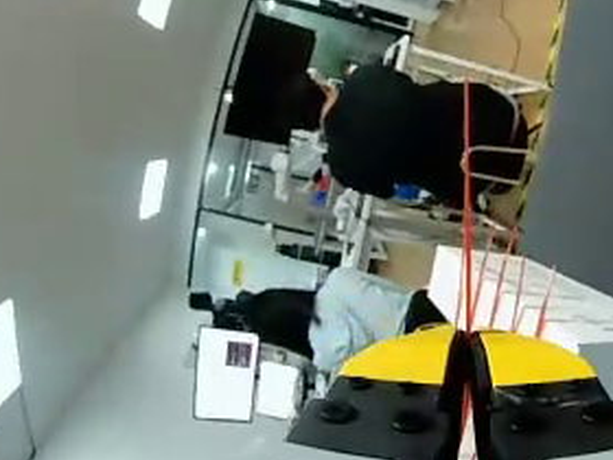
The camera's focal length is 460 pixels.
**How much farther than the spot at x=390, y=134 is the spot at x=191, y=334 from the camera? (Unit: m) A rough figure will do. Return JSON.**
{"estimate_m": 3.9}

**Depth reading at the spot at x=176, y=244? (Unit: m) A rough figure will do. Return JSON.**
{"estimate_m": 6.3}

**Need depth of the spot at x=213, y=198 from the camera. (Unit: m) A rough figure will do. Return JSON.**
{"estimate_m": 6.3}

**If I drew a straight line from the spot at x=191, y=334 to the spot at x=406, y=9, how long would it be? (Unit: m) A rough figure will do. Return JSON.**
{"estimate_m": 4.4}

**distance camera the spot at x=182, y=290
(Unit: m) A rough figure will do. Return JSON.**
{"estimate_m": 6.4}

**Tell me the distance between the camera and the spot at x=160, y=340. (Unit: m) A rough figure will do. Return JSON.**
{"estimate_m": 5.0}

